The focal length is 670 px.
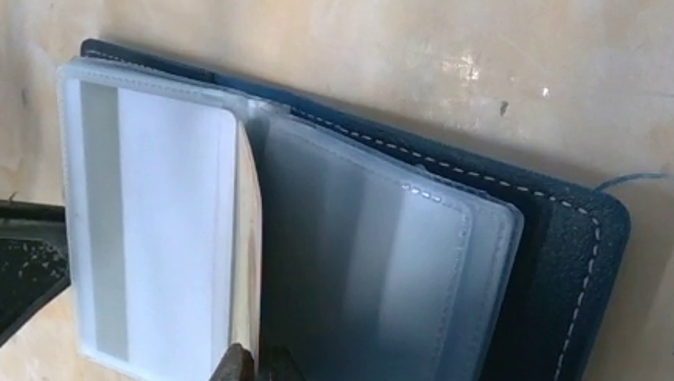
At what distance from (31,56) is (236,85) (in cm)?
11.2

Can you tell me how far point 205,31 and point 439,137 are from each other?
0.071m

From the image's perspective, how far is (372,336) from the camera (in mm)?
137

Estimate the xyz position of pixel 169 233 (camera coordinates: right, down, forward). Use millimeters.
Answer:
(-45, 11, 177)

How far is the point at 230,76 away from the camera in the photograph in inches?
6.57

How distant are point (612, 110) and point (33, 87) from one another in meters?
0.199

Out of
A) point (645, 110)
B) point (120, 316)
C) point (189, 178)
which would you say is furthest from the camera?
point (120, 316)

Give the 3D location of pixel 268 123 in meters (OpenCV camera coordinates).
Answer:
(-0.016, -0.015, 0.151)

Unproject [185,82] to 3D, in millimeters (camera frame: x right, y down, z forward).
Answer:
(-37, -26, 165)

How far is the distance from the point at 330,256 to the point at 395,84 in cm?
3.7

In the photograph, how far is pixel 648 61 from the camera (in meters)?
0.106

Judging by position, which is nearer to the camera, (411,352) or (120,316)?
(411,352)

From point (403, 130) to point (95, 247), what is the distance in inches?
4.13

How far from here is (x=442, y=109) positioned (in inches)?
5.13

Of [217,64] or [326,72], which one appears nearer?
[326,72]

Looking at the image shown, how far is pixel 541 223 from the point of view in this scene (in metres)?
0.116

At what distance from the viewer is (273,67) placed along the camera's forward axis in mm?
158

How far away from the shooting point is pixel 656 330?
111 millimetres

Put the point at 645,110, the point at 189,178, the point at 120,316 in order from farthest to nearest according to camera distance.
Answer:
the point at 120,316, the point at 189,178, the point at 645,110

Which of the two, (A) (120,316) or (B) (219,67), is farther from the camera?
(A) (120,316)

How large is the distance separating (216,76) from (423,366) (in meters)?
0.087

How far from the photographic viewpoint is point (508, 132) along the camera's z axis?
122 mm

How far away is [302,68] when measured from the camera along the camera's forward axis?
0.151m
